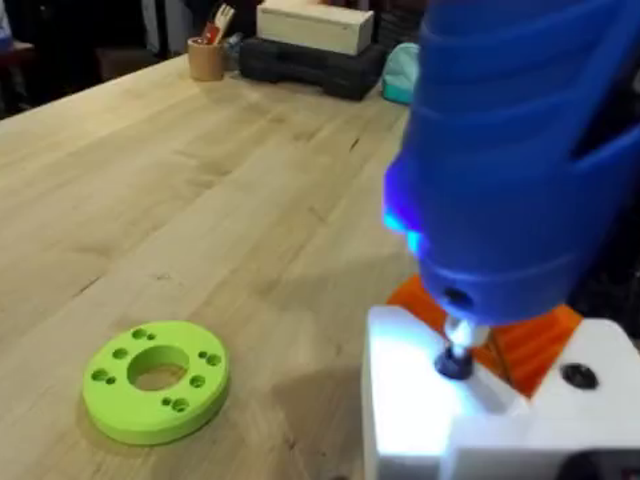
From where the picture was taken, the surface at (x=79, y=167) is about 21.9 in away.
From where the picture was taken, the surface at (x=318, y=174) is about 23.5 in away.
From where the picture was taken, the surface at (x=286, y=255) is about 18.0 in away.
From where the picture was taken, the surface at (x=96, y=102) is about 28.1 in away.
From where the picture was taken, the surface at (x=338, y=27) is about 32.1 in away.
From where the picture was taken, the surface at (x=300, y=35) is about 33.1 in away.
